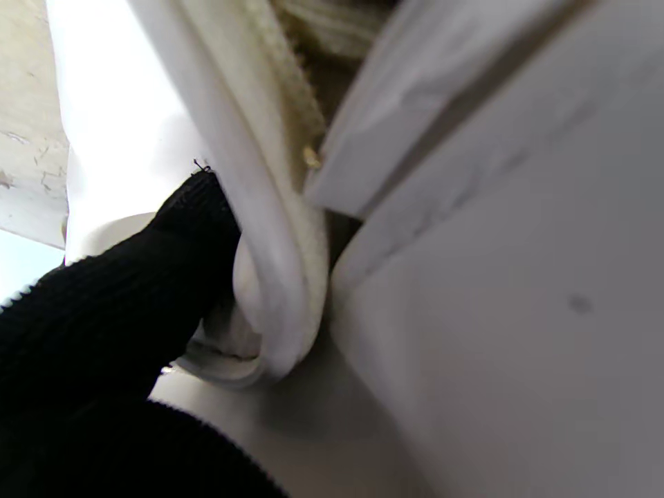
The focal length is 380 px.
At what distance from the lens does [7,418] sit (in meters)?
0.051

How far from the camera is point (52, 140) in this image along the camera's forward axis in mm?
266

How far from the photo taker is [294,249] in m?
0.077

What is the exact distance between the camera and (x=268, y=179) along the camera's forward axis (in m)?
0.074

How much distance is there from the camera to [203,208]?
0.087 meters

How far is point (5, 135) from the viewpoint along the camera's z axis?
0.908 ft

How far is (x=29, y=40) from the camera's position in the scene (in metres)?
0.168

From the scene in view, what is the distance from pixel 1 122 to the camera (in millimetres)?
258
